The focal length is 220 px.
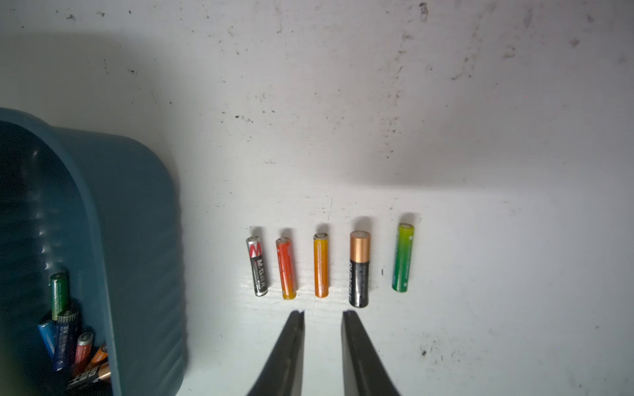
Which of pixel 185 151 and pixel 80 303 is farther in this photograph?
pixel 80 303

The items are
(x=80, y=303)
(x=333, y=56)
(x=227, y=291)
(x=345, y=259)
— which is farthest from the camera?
(x=80, y=303)

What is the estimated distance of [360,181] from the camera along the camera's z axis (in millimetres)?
149

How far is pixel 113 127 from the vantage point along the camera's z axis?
17.0 cm

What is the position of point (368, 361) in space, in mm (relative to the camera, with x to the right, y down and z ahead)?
(15, 45, 66)

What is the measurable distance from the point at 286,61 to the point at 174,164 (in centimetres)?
10.8

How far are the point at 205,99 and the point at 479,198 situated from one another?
0.630 ft

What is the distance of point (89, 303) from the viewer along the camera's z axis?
0.207 meters

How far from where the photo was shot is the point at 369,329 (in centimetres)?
16.8

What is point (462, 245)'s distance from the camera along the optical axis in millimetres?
146

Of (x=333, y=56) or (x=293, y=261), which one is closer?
(x=333, y=56)

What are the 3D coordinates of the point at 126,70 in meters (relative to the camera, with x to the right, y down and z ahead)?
(-0.137, -0.085, 0.160)

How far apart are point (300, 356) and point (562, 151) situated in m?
0.175

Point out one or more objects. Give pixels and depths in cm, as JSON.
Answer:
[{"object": "storage box", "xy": [130, 223], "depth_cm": 12.9}]

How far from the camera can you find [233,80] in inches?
5.89

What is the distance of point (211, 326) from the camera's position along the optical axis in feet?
0.628

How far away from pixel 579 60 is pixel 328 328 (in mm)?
218

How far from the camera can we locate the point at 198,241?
177mm
